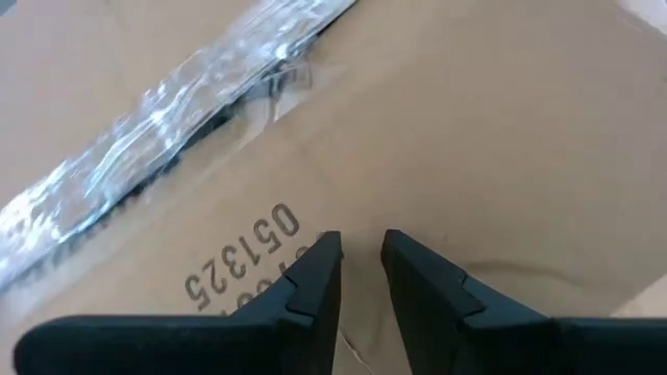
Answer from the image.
Input: What's the distance between the glossy tape strip at (168, 95) and the point at (293, 228)?
Output: Around 88 millimetres
Input: What distance separates the point at (494, 293) from the point at (504, 38)?
Output: Around 103 millimetres
Input: The glossy tape strip at (168, 95) is less than 63 millimetres from camera, true? Answer yes or no.
Output: No
Input: whether the point at (175, 129) is farther from the viewer than the point at (504, 38)
Answer yes or no.
Output: Yes
Input: The point at (352, 190) to the point at (175, 129), how far?
Output: Around 83 millimetres
Input: Which is closer to where the photo was taken from, the point at (329, 52) or the point at (494, 293)?
Output: The point at (494, 293)
Input: Tell me the distance from the camera to the point at (608, 101).
Output: Around 112 millimetres
Input: How far is the point at (352, 190) from where the picture was taken?
Output: Around 124 millimetres
